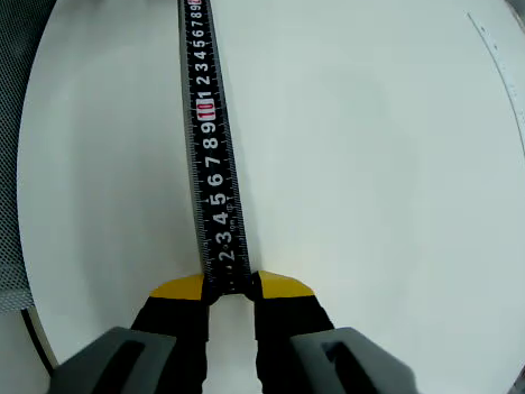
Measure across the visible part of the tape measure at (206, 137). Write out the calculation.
Physical span ≈ 2.3 cm
Endpoints: (187, 140), (230, 135)
Apparent span = √((230 − 187)² + (140 − 135)²) = 43 px
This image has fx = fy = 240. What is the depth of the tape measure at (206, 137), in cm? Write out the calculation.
Distance from the camera = focal length × physical span / apparent span = 240 × 2.3 / 43 = 12.8 cm
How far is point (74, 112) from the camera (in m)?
0.148
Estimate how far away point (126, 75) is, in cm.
15.1
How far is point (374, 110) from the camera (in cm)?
14.1
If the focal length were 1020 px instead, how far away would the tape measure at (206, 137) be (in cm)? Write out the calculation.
Distance from the camera = focal length × physical span / apparent span = 1020 × 2.3 / 43 = 54.6 cm
